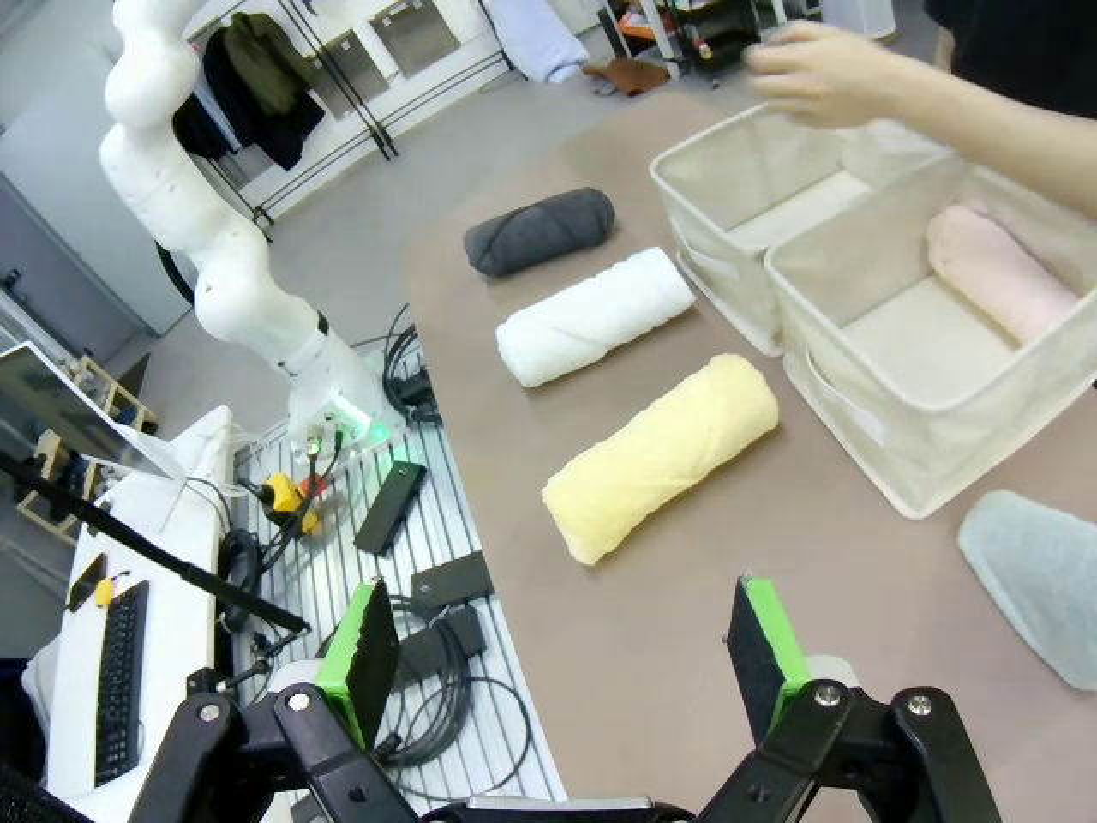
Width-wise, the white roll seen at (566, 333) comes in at 7.9 cm.
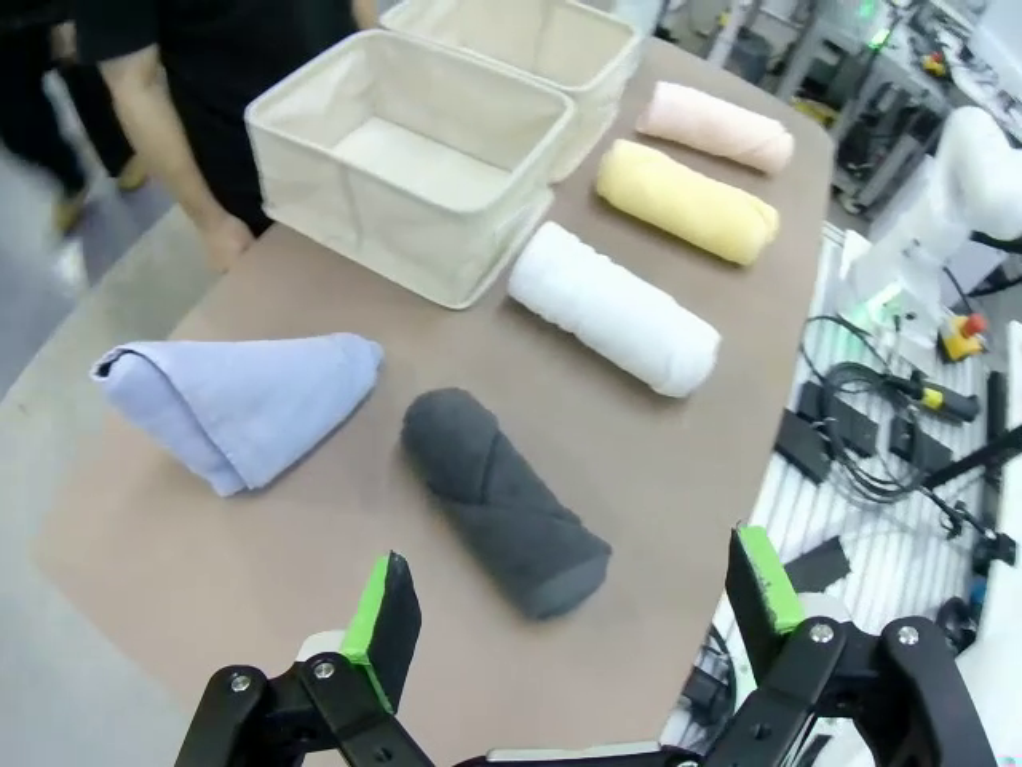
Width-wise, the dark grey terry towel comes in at 7.5 cm.
